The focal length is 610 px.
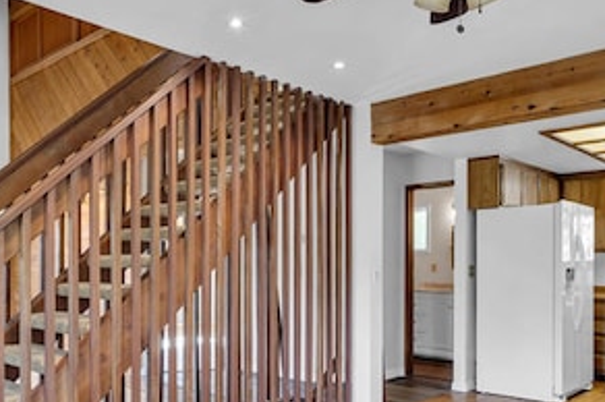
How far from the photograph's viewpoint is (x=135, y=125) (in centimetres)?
314

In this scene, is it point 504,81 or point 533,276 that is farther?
point 533,276

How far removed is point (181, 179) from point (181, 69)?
3.96 ft

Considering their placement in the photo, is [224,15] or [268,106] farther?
[268,106]

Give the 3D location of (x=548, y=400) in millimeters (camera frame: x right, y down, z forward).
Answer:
(2067, 1705, 5060)

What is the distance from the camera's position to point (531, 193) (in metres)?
6.18

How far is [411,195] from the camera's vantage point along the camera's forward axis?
646 cm

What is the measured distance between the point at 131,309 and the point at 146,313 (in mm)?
102

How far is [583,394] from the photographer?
17.7 feet

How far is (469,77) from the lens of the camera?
4.11 m

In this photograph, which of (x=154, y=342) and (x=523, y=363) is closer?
(x=154, y=342)

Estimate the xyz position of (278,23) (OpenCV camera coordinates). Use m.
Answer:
(-0.13, -0.88, 3.21)

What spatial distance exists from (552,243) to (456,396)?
1552 millimetres

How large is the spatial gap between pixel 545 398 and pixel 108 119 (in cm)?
414

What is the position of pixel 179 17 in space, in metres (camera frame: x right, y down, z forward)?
(-0.62, -0.89, 3.10)

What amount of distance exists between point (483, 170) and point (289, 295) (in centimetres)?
254

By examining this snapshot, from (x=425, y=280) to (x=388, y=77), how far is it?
3416mm

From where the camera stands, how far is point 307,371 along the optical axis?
4065 mm

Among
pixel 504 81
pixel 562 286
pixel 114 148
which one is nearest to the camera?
pixel 114 148

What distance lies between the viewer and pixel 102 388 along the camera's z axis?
2.82 metres

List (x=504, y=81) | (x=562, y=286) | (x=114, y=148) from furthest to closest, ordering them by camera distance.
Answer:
(x=562, y=286) > (x=504, y=81) > (x=114, y=148)

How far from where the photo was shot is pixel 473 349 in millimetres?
5693

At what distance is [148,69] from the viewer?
3862 millimetres
